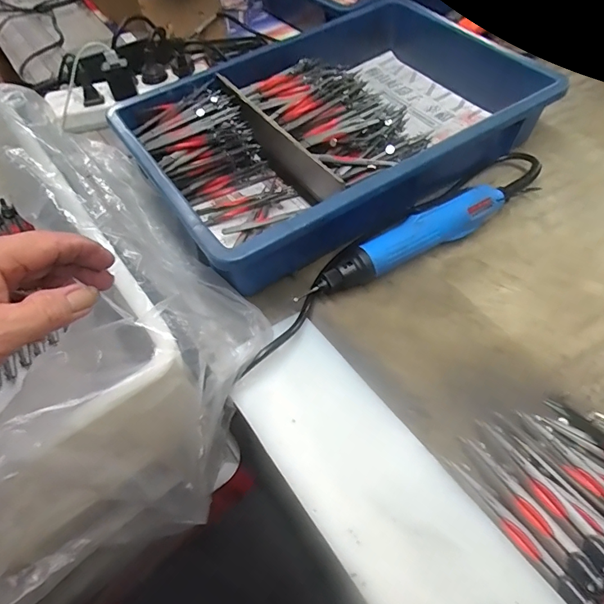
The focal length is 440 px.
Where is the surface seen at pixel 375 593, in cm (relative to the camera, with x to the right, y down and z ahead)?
(4.6, 17.9, 27.3)

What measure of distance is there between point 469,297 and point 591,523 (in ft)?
0.639

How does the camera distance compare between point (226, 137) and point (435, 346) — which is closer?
point (435, 346)

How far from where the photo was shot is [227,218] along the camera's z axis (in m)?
0.460

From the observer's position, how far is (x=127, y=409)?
0.913 ft

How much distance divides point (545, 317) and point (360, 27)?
0.469 m

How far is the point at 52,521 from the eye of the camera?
315mm

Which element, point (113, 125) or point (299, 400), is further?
point (113, 125)

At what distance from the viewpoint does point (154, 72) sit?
1.970 ft

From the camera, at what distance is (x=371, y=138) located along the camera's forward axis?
1.452 ft

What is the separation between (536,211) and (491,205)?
0.224ft

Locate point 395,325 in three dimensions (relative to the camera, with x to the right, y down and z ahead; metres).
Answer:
(0.083, 0.021, 0.389)

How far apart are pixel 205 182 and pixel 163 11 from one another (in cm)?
34.7

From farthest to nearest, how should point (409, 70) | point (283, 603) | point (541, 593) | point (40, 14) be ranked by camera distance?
1. point (40, 14)
2. point (409, 70)
3. point (283, 603)
4. point (541, 593)

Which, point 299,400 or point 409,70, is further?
point 409,70

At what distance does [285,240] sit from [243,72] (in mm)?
306

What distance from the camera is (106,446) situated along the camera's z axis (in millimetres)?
295

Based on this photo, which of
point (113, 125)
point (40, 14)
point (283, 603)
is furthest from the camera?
point (40, 14)

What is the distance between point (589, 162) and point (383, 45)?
32.9 centimetres

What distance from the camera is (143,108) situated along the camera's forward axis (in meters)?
0.498

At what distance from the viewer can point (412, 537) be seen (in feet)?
0.948

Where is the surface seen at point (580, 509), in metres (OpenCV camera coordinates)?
(0.177, 0.132, 0.280)

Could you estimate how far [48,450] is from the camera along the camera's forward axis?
0.254 meters
